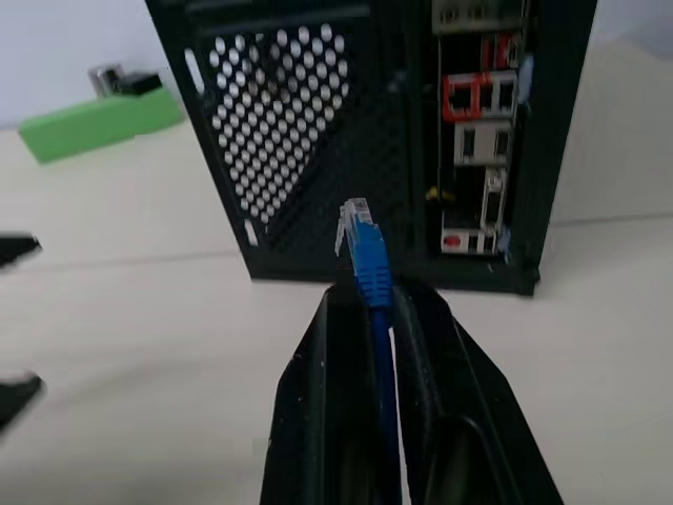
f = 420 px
Is it the case that the point at x=354, y=258 is closer to the camera than the narrow connector strip at x=477, y=159? (Y/N) Y
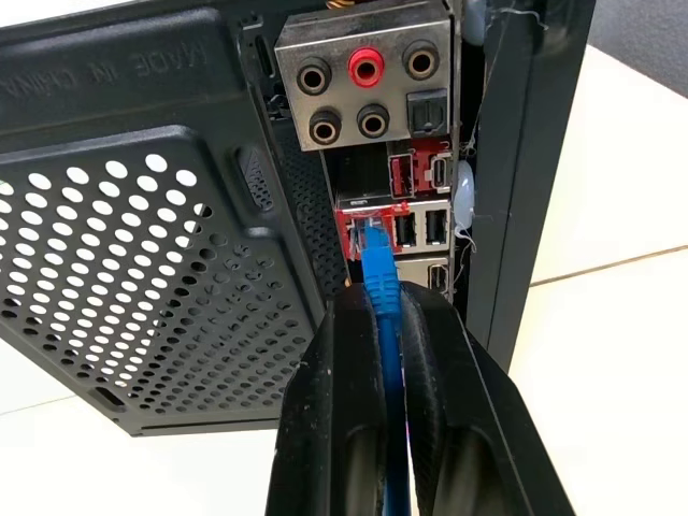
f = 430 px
Is it the case that the point at x=657, y=302 is closer to the camera than the red-framed port at x=349, y=228? (Y/N) N
